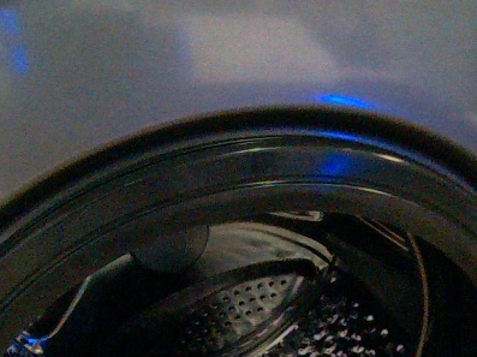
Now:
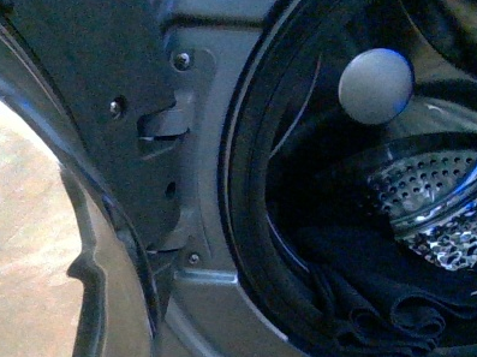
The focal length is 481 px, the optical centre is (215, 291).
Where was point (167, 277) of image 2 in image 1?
out of view
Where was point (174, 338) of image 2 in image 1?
out of view
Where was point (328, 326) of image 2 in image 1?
out of view
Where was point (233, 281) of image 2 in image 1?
out of view
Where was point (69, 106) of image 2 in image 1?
out of view
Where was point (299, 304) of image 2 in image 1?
out of view
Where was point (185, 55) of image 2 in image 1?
out of view
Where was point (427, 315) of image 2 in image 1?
out of view
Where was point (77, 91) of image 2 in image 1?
out of view
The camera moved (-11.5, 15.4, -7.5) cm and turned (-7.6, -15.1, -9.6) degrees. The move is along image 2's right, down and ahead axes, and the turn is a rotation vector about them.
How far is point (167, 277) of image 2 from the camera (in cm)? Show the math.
In image 1: out of view, so can't triangulate
Estimated depth ≈ 36.5 cm
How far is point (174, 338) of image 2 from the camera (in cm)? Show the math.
In image 1: out of view, so can't triangulate
Estimated depth ≈ 43.6 cm
